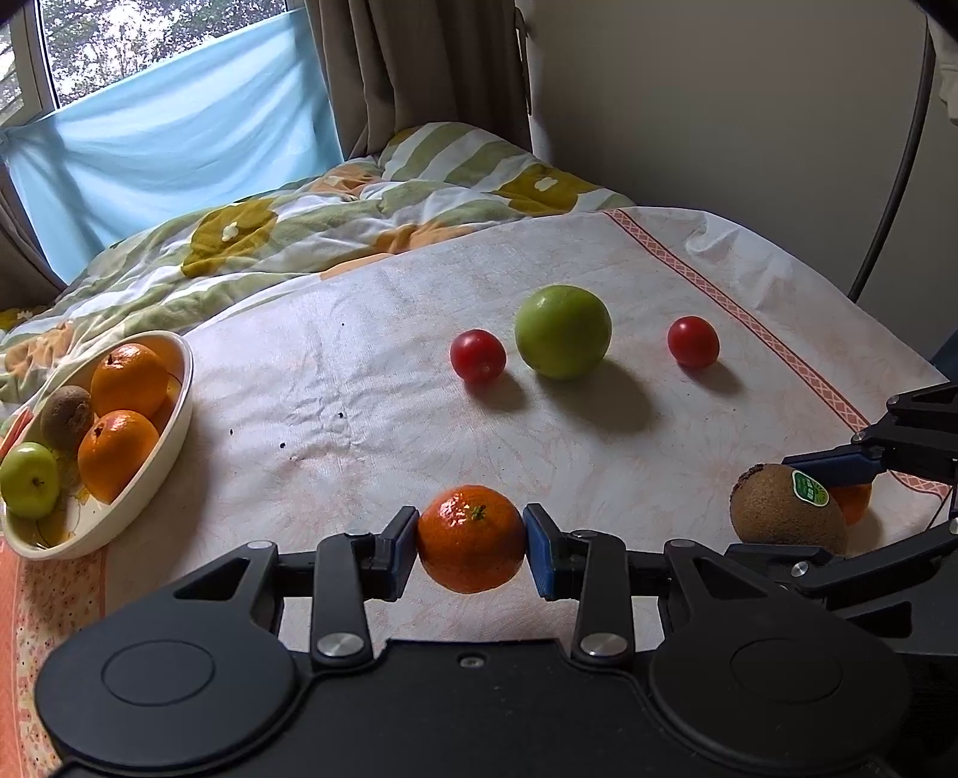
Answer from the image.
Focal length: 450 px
Operator: Which is safer from a crop that removes the top part of the photo, the green apple or the mandarin at column 471, row 546?
Robot: the mandarin
Operator: If the only one of the mandarin at column 471, row 546 and the green apple left unmoved is the one nearest the lens, is the mandarin at column 471, row 546 left unmoved?
Robot: yes
